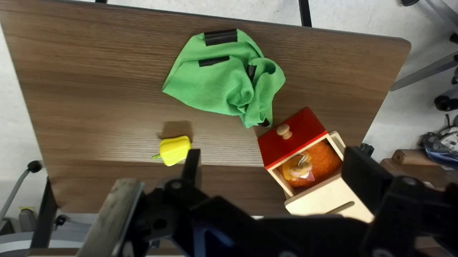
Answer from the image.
> Which image direction, right or left, takes a centred tool toward the orange bear plush?
[A] left [B] right
[B] right
> If the orange bear plush were pushed directly away from the centre of the photo, which way would it move in the image, right or left?
[A] left [B] right
[B] right
